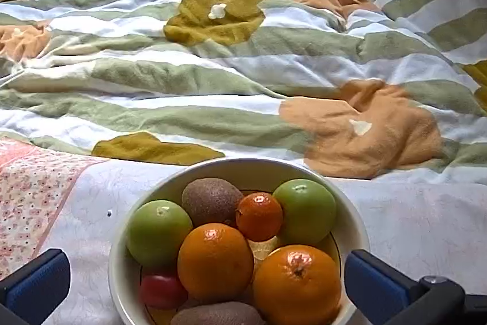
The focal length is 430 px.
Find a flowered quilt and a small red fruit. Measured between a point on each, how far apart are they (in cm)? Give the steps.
Flowered quilt: at (393, 73), depth ≈ 77.8 cm
Small red fruit: at (160, 290), depth ≈ 31.2 cm
Difference in the image plane ≈ 48.2 cm
Depth difference = 77.8 − 31.2 = 46.6 cm
Straight-line distance = √(difference in the image plane² + depth difference²) = √(48.2² + 46.6²) = 67.0 cm
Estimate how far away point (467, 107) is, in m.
0.679
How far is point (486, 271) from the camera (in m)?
0.299
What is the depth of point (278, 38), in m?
0.867
